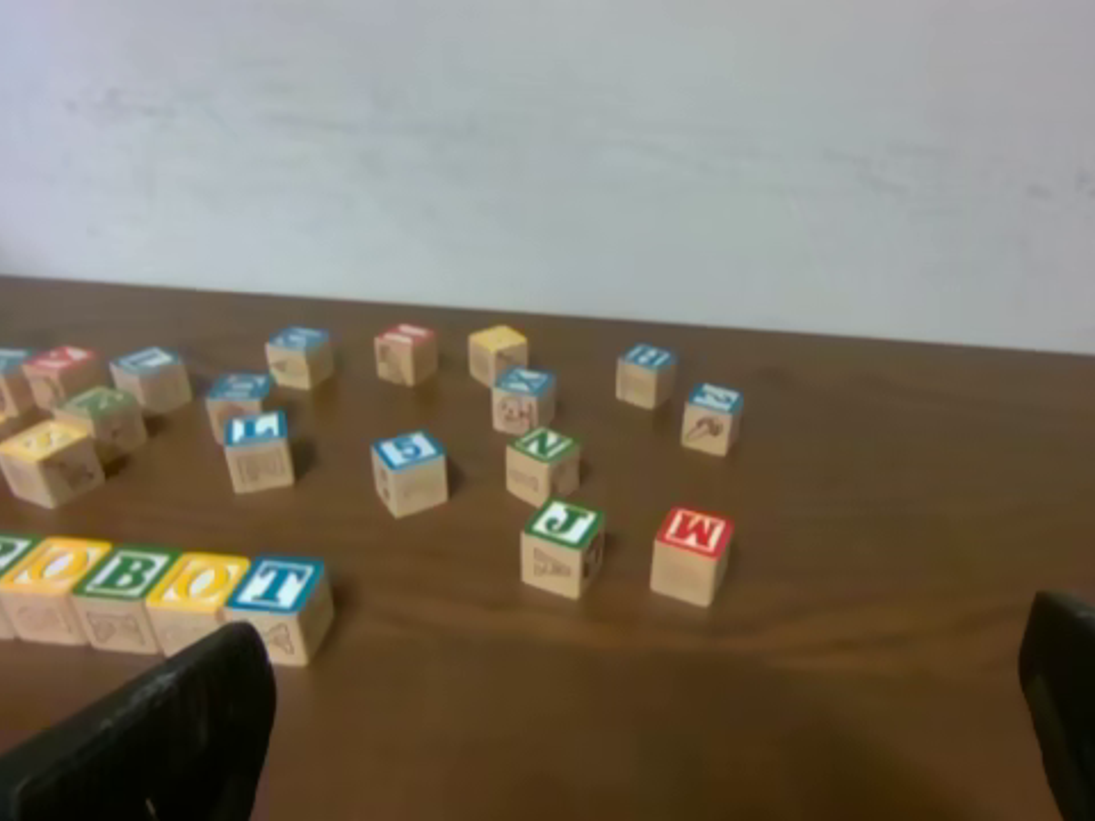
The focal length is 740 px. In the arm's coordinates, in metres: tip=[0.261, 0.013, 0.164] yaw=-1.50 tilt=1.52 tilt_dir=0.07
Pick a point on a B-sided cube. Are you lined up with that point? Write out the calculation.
B-sided cube: pixel (560, 534)
Spot straight below the gripper: below the picture
Error right in the picture ≈ -0.024 m
Error up in the picture ≈ 0.203 m
Picture right, in the arm's axes = (cos(yaw), sin(yaw)) = (cos(-1.50), sin(-1.50)) = (0.071, -0.997)
Picture up, in the arm's axes = (-sin(yaw), cos(yaw)) = (0.997, 0.071)
Move = error right · picture right + error up · picture up = -0.024 · (0.071, -0.997) + 0.203 · (0.997, 0.071) = (0.201, 0.038) m
Goal = tip + move = (0.261, 0.013) + (0.201, 0.038) = (0.462, 0.051) m
Distance to move = √(0.201² + 0.038²) = 0.205 m
Lined up (within 0.02 m)? 0.205 ≥ 0.02, so no
